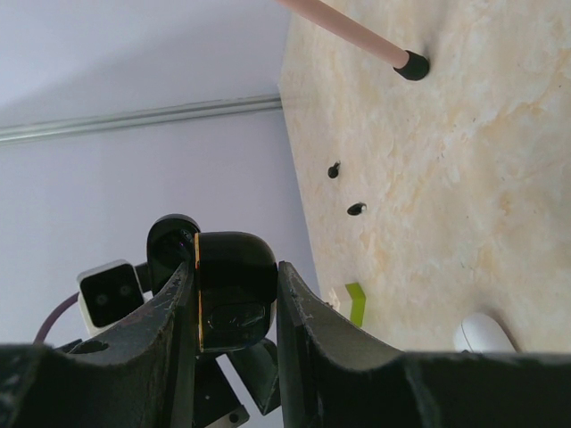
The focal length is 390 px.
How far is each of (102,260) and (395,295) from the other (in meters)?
0.658

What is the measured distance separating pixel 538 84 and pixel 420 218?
165mm

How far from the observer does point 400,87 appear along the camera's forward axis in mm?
372

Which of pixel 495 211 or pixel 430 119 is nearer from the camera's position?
pixel 495 211

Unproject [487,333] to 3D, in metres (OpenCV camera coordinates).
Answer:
(0.135, 0.081, 0.270)

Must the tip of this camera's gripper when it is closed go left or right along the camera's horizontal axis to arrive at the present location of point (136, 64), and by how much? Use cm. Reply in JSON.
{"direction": "left", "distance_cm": 28.6}

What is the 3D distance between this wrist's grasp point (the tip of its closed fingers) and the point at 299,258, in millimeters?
743

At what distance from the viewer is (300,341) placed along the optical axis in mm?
80

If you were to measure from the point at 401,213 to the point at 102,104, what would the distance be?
2.457 feet

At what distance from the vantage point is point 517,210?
0.250m

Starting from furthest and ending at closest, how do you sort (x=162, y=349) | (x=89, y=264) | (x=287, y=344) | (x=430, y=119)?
(x=89, y=264)
(x=430, y=119)
(x=287, y=344)
(x=162, y=349)

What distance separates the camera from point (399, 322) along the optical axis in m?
0.449

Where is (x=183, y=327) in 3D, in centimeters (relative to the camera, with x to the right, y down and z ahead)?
(-2.3, 2.5, 8.3)

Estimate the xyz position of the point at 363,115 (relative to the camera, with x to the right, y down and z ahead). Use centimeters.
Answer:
(9.1, -11.6, 46.4)

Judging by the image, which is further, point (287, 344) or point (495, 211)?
point (495, 211)

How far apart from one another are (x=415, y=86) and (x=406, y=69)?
0.121 ft

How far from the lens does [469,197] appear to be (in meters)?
0.294

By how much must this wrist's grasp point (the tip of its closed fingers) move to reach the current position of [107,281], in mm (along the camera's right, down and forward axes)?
(-117, 29, 132)

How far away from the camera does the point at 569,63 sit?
8.02 inches

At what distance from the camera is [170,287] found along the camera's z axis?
0.111 meters

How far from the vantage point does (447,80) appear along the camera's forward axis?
30.1cm

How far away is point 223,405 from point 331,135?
436 mm

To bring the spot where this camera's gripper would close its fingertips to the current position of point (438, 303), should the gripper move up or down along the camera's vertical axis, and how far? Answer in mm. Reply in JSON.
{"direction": "down", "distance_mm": 59}

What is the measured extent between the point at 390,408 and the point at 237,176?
903mm

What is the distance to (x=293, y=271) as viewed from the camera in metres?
0.130

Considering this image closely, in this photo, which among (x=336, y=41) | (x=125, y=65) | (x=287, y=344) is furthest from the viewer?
(x=125, y=65)
